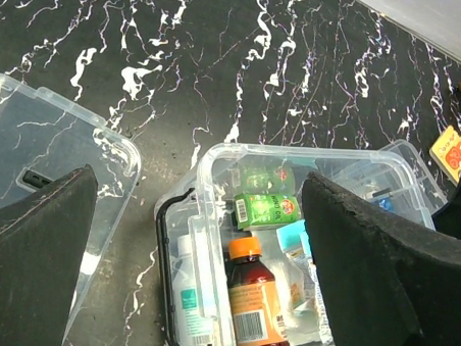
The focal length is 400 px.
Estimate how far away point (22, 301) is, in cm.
9.1
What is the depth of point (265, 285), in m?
0.341
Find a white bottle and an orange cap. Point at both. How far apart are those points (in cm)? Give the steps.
White bottle: at (194, 333), depth ≈ 30.6 cm
Orange cap: at (246, 246), depth ≈ 36.0 cm
Offset across the image ≈ 6.9 cm
Depth offset = 36.0 − 30.6 = 5.4 cm
Distance = √(offset across the image² + depth offset²) = √(6.9² + 5.4²) = 8.8 cm
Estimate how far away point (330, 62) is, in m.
0.576
